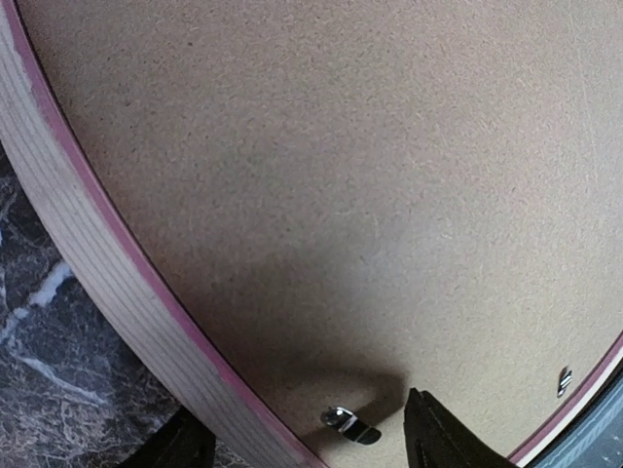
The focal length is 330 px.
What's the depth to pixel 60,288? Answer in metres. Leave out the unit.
0.079
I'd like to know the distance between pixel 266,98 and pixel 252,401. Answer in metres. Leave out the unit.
0.076
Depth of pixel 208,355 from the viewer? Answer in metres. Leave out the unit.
0.074
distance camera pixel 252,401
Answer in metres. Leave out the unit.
0.081
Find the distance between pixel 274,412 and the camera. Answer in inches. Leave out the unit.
3.5
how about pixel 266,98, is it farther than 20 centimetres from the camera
Nope
